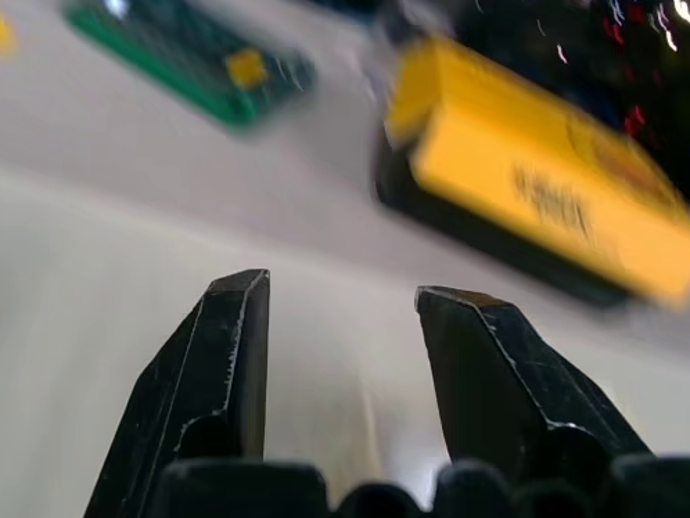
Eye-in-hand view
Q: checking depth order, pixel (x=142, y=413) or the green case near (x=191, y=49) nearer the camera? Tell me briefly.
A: Looking at pixel (x=142, y=413) and the green case near (x=191, y=49), the camera sits closer to pixel (x=142, y=413).
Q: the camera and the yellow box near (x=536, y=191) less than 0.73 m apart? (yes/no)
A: Yes
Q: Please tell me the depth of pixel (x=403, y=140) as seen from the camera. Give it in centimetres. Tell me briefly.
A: Pixel (x=403, y=140) lies at roughly 31.3 cm from the camera.
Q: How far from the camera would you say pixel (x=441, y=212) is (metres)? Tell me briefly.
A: In camera coordinates, pixel (x=441, y=212) has a depth of 0.330 m.
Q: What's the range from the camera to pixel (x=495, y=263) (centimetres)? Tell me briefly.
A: Along the camera's viewing axis, pixel (x=495, y=263) is 35.1 cm out.
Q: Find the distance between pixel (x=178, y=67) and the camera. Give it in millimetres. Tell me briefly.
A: Seen from the camera, pixel (x=178, y=67) lies at a depth of 324 mm.
